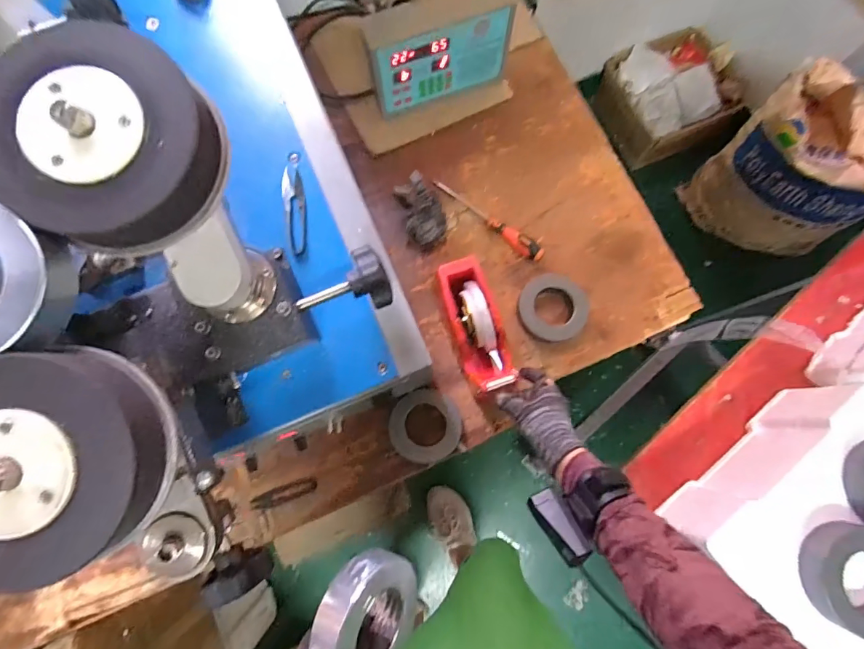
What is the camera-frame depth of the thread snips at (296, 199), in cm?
48.5
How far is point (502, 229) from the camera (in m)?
0.684
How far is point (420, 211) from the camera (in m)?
0.655
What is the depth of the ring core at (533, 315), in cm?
67.1
